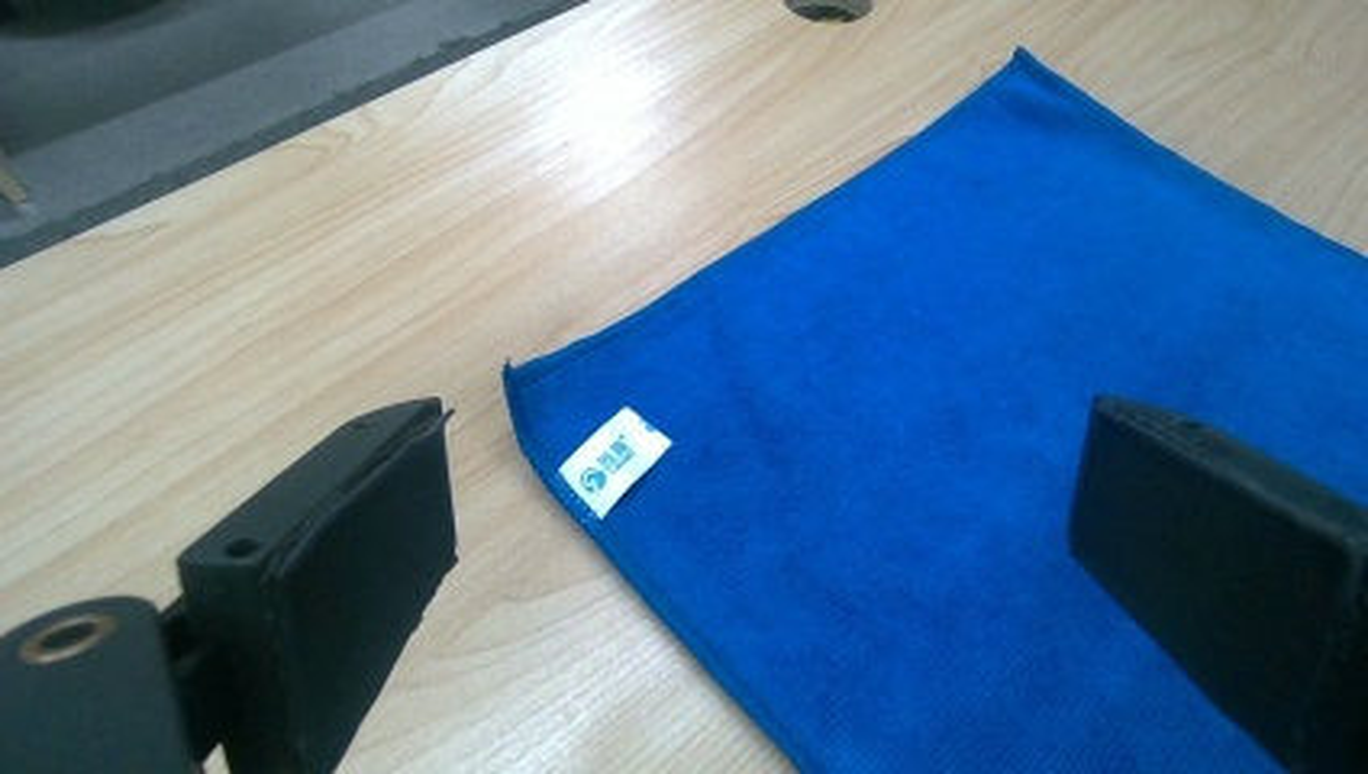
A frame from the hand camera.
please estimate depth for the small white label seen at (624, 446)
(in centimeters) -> 22.8cm.
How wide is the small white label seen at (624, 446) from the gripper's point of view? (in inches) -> 0.8in.
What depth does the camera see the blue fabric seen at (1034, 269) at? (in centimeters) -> 27.4cm.
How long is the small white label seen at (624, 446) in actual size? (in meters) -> 0.032m.
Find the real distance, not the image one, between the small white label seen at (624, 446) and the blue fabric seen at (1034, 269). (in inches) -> 6.9in.
